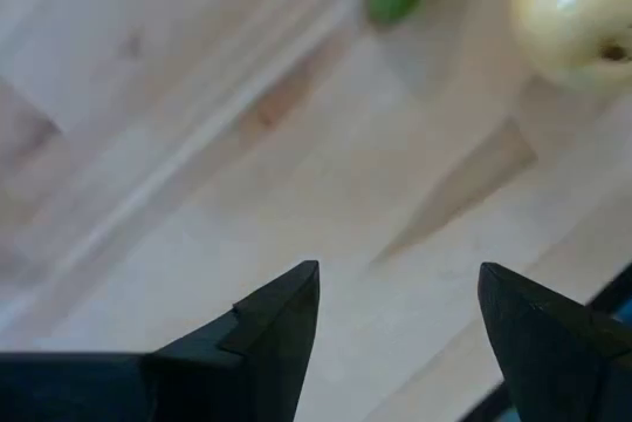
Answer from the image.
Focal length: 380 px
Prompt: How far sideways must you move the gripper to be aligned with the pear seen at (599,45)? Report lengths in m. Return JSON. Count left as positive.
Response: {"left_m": -0.072}

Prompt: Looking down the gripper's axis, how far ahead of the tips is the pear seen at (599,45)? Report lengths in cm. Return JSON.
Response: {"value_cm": 5.2}

